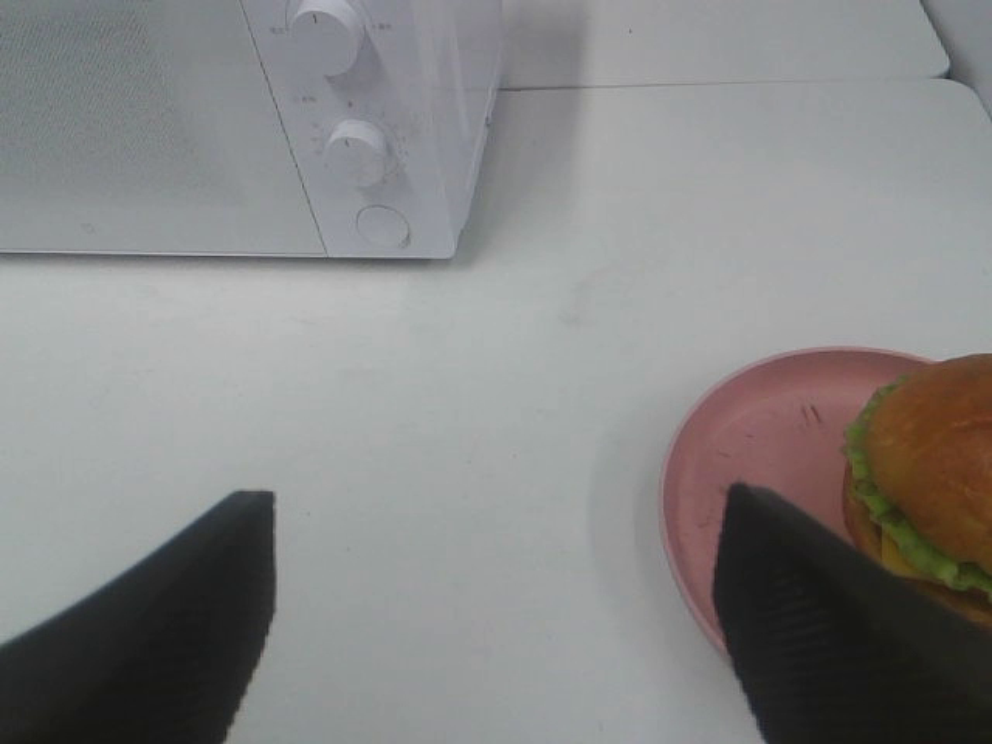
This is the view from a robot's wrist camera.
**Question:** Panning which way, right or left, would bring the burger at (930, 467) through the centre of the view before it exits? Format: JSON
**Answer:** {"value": "right"}

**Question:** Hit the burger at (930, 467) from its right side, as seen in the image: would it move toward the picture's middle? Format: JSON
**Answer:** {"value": "yes"}

